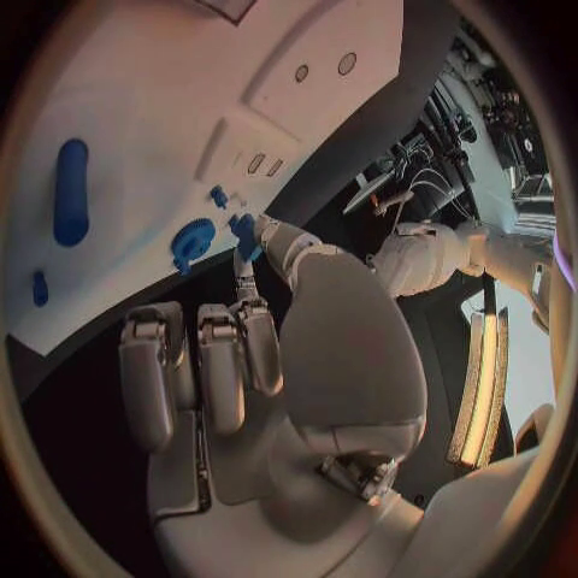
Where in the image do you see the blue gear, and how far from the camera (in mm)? x=190, y=240, 177 mm
